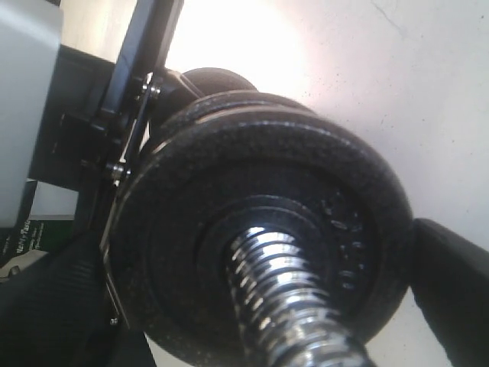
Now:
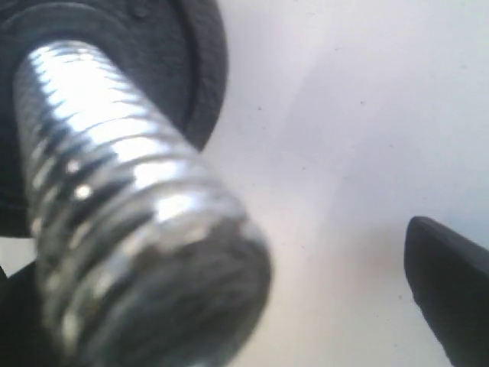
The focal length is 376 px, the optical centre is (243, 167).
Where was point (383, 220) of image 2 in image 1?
out of view
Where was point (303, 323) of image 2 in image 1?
out of view
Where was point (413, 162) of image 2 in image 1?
out of view
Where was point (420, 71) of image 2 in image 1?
out of view
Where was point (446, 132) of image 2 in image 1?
out of view
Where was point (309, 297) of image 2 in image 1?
out of view
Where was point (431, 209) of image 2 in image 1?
out of view
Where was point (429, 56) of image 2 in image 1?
out of view
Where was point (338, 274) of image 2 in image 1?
out of view
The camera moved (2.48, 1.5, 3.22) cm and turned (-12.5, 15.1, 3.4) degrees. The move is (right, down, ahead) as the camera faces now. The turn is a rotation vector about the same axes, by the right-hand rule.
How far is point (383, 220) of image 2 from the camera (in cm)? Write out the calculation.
Match in image 1: out of view, so can't triangulate
Estimated depth ≈ 14.5 cm
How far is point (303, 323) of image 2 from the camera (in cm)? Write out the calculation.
Match in image 1: out of view, so can't triangulate
Estimated depth ≈ 16.3 cm
